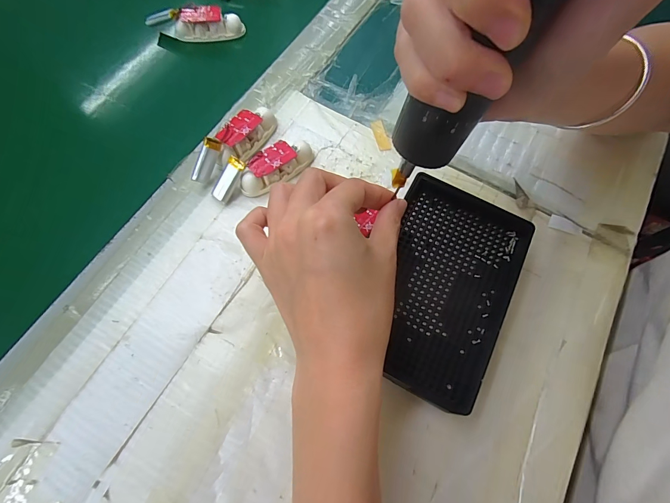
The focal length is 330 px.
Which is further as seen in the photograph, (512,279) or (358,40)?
(358,40)

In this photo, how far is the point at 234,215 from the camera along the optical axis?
0.256 metres

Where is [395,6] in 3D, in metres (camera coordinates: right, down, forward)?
(0.063, -0.254, 0.347)

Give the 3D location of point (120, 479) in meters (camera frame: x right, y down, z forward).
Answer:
(-0.124, 0.132, 0.193)

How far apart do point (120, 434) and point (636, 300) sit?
41.5 cm

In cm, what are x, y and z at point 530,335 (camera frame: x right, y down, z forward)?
(13.6, 5.9, 23.2)

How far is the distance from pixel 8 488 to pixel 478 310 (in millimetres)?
298

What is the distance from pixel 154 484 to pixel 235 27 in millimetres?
374

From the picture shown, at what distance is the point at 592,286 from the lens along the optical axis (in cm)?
24.7

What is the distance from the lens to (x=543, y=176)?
10.55 inches

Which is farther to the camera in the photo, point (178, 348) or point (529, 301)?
point (529, 301)

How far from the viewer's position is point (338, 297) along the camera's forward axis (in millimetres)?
152

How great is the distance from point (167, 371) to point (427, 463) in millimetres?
173

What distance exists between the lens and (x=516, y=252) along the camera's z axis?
235 millimetres

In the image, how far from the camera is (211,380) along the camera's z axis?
21.3cm

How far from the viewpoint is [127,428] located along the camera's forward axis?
0.204 meters

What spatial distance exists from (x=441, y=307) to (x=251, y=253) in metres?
0.128

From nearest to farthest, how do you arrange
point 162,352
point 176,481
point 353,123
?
point 176,481, point 162,352, point 353,123

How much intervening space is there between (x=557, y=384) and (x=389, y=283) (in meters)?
0.147

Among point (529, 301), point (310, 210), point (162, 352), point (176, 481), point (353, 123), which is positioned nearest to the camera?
point (310, 210)

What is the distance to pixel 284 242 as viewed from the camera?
0.165 metres

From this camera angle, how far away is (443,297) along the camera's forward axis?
0.225 m

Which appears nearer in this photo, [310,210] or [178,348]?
[310,210]
